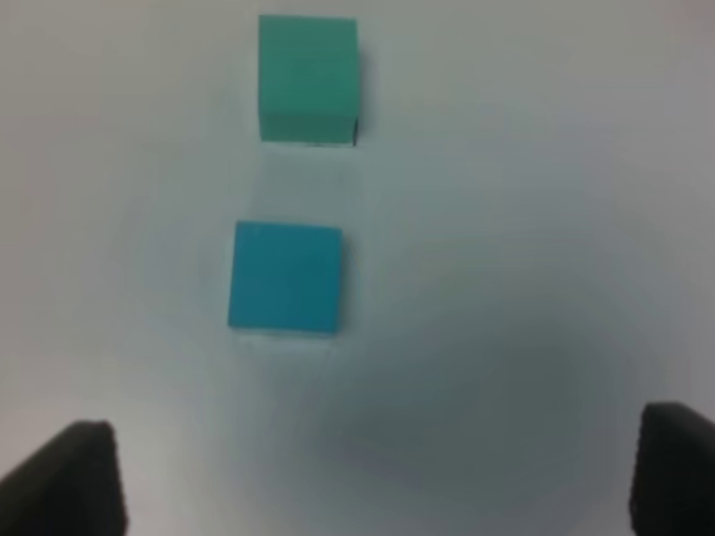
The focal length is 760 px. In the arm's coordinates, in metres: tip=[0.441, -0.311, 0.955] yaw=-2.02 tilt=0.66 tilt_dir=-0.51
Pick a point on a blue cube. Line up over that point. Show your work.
Blue cube: at (286, 276)
Going straight down, the gripper lands at: (308, 456)
Offset right in the image ≈ -0.010 m
Offset up in the image ≈ 0.063 m
Image right, in the arm's axes = (cos(yaw), sin(yaw)) = (cos(-2.02), sin(-2.02)) = (-0.434, -0.901)
Image up, in the arm's axes = (-sin(yaw), cos(yaw)) = (0.901, -0.434)
Move = offset right * image right + offset up * image up = -0.010 * (-0.434, -0.901) + 0.063 * (0.901, -0.434) = (0.061, -0.018) m
New position = tip + move = (0.441, -0.311) + (0.061, -0.018) = (0.502, -0.329) m
Distance to move = sqrt(0.061^2 + (-0.018)^2) = 0.064 m
Lined up before the move (within 0.02 m)? 0.064 >= 0.02, so no
